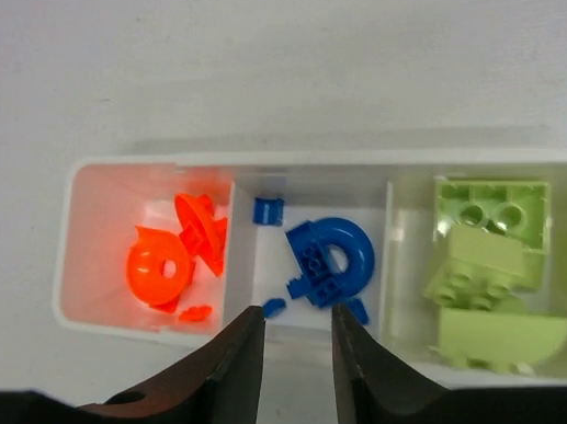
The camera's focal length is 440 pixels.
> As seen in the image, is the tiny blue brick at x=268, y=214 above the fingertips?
Yes
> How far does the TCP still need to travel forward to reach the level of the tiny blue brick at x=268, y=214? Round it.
4 inches
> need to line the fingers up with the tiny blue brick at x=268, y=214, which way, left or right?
Left
